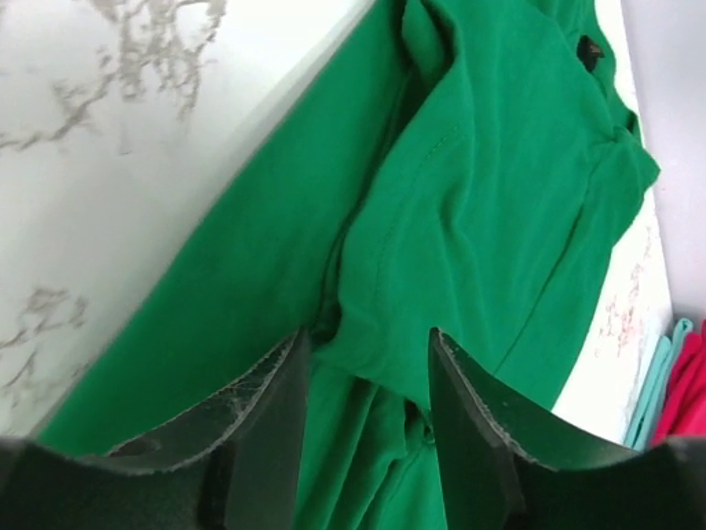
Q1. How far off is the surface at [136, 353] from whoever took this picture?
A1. Seen from the camera, the surface at [136, 353] lies at a depth of 12.2 cm.

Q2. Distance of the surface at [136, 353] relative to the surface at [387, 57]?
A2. The straight-line distance between the surface at [387, 57] and the surface at [136, 353] is 11.2 cm.

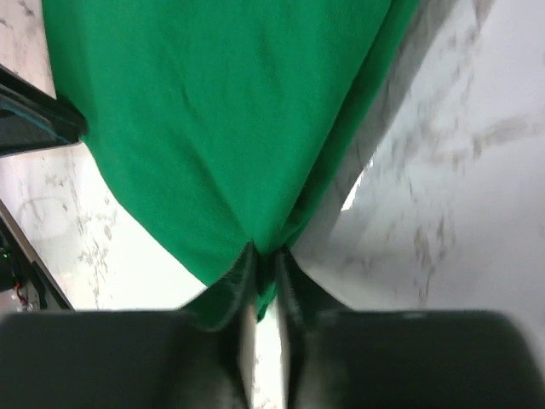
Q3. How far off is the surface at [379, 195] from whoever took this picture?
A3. Seen from the camera, the surface at [379, 195] lies at a depth of 12.0 cm.

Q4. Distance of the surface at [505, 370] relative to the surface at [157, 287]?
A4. The straight-line distance between the surface at [157, 287] and the surface at [505, 370] is 24.4 cm.

